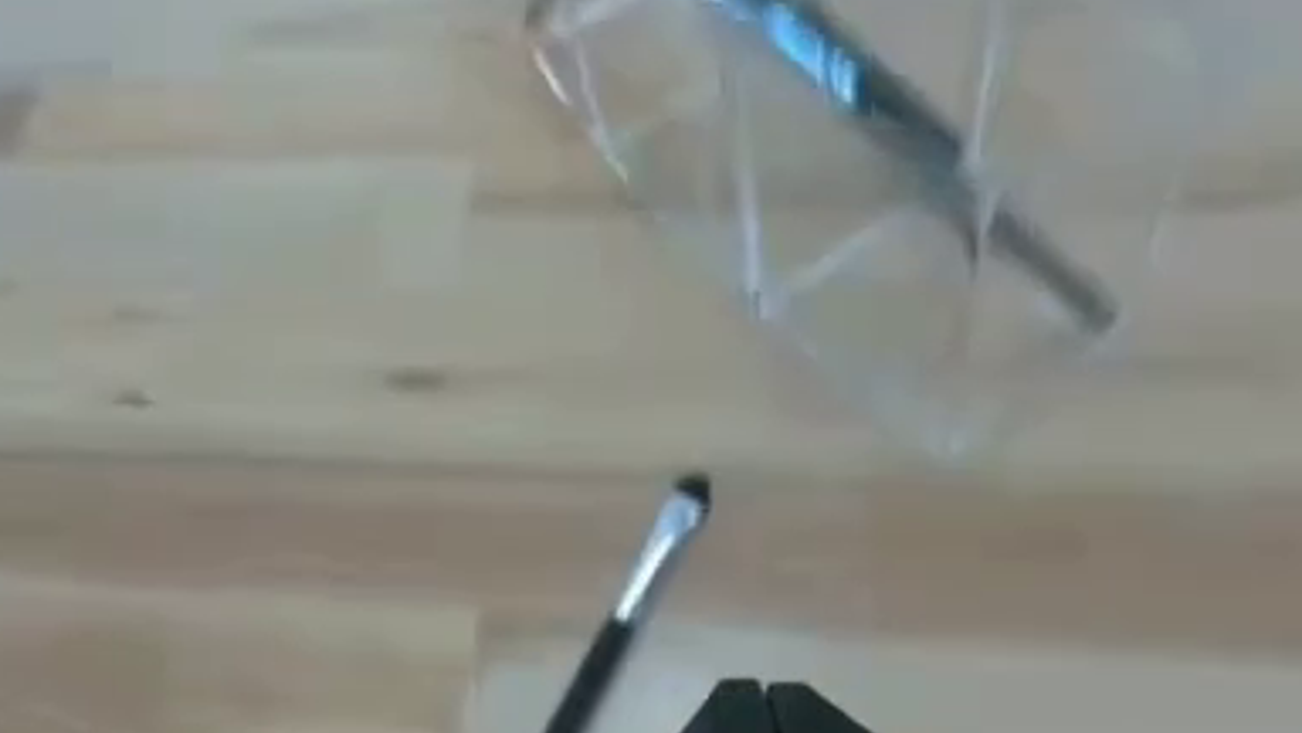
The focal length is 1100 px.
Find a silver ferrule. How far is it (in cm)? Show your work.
Location: (679, 517)
Edge pixels: (618, 618), (693, 497)
Apparent size = √((693 - 618)² + (618 - 497)²) = 142 px
True size ≈ 3.0 cm
Distance = focal length × true size / apparent size = 1100 × 3.0 / 142 = 23.2 cm
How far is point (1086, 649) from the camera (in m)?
0.205
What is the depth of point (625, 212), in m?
0.272
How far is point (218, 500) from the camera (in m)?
0.253
